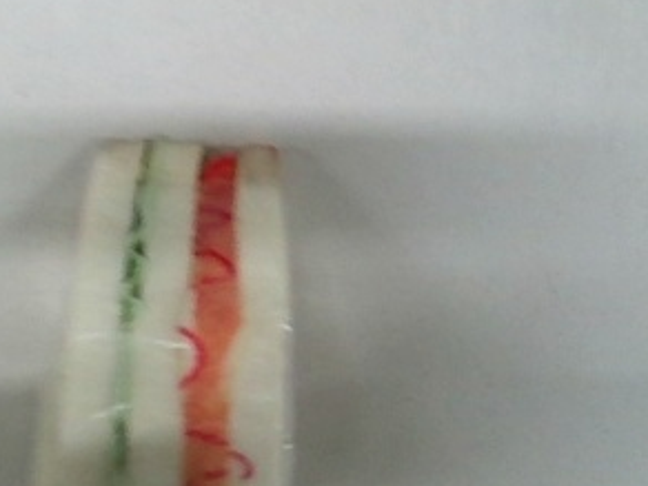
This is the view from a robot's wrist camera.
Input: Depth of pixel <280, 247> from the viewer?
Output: Approximately 19.6 centimetres.
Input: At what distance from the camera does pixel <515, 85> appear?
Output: It's about 24.5 centimetres away.
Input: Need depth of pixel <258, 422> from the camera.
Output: About 17.5 centimetres from the camera.
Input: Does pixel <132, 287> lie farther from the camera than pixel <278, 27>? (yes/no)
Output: no
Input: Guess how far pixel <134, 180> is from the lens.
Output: Roughly 20.0 centimetres from the viewpoint.
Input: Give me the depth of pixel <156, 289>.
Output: Approximately 18.0 centimetres.
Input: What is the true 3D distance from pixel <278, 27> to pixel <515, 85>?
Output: I get 6.8 centimetres.
